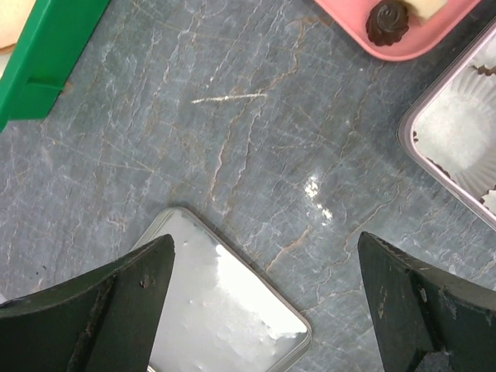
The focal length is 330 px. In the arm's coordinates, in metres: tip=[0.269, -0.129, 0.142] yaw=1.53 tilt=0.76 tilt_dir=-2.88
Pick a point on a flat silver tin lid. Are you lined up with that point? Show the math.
Flat silver tin lid: pixel (223, 330)
Going straight down, the gripper lands at: (309, 196)
Offset right in the picture ≈ -0.084 m
Offset up in the picture ≈ -0.137 m
Picture right, in the arm's axes = (cos(yaw), sin(yaw)) = (cos(1.53), sin(1.53)) = (0.041, 0.999)
Picture up, in the arm's axes = (-sin(yaw), cos(yaw)) = (-0.999, 0.041)
Move = offset right · picture right + offset up · picture up = -0.084 · (0.041, 0.999) + (-0.137) · (-0.999, 0.041) = (0.133, -0.090) m
Goal = tip + move = (0.269, -0.129) + (0.133, -0.090) = (0.402, -0.219) m
Distance to move = √(0.133² + (-0.090)²) = 0.161 m
Lined up (within 0.02 m)? 0.161 ≥ 0.02, so no
